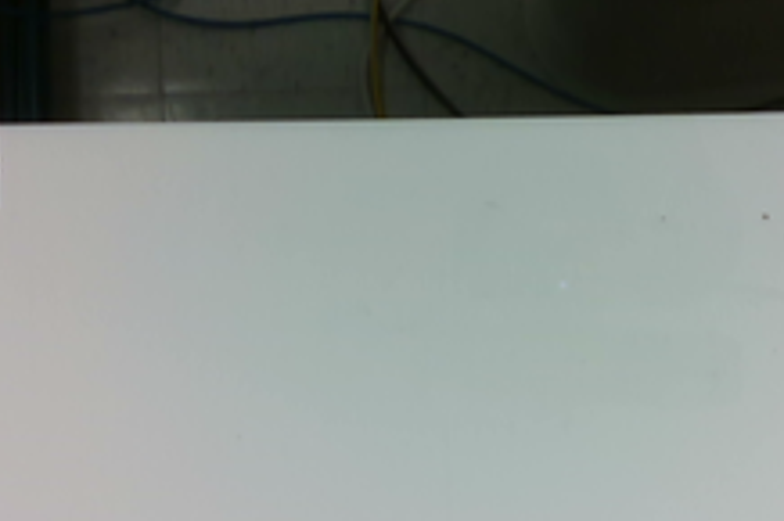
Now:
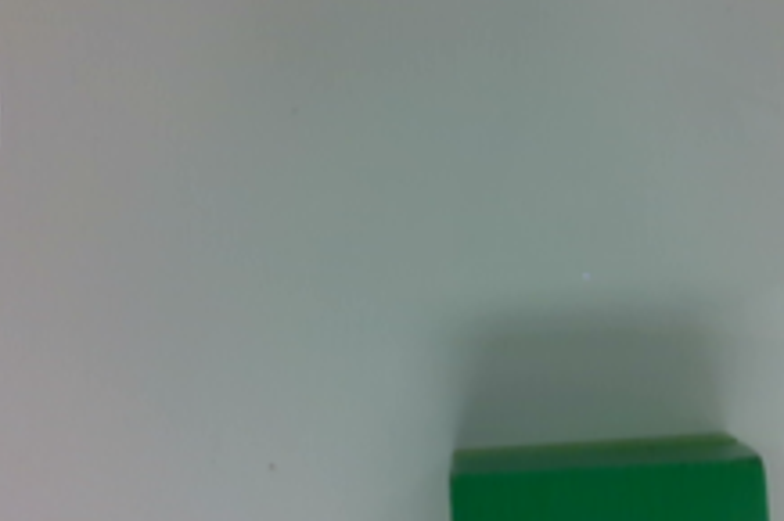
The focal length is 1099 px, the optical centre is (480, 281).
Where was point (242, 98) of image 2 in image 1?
[195, 425]
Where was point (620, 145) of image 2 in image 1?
[494, 463]
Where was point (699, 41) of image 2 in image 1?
[556, 382]
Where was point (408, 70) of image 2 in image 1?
[326, 403]
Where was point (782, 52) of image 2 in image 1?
[620, 392]
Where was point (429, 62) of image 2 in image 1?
[344, 397]
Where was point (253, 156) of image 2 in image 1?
[203, 471]
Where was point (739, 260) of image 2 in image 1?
out of view
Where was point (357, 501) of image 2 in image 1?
out of view
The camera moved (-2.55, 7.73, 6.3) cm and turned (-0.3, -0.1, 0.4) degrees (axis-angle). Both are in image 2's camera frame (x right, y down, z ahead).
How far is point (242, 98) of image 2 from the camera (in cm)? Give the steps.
In image 1: (195, 425)
Lens distortion: small
Without the rotation = (195, 425) rotated by (0.3, 0.1, -0.4) degrees = (198, 421)
Shift in y = 421 - 98 = 323 px
Pixels from centre = 421 - 281 = 140 px
Depth = (focal length · move down - pixels from centre · move ahead) / shift = (1099 · 7.73 - 140 · 6.3) / 323 = (8495.27 - 882) / 323 = 7613.27 / 323 = 23.6 cm
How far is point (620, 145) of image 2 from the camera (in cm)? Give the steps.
In image 1: (494, 463)
Lens distortion: small
Without the rotation = (494, 463) rotated by (0.3, 0.1, -0.4) degrees = (497, 457)
Shift in y = 457 - 145 = 312 px
Pixels from centre = 457 - 281 = 176 px
Depth = (focal length · move down - pixels from centre · move ahead) / shift = (1099 · 7.73 - 176 · 6.3) / 312 = (8495.27 - 1108.8) / 312 = 7386.47 / 312 = 23.7 cm
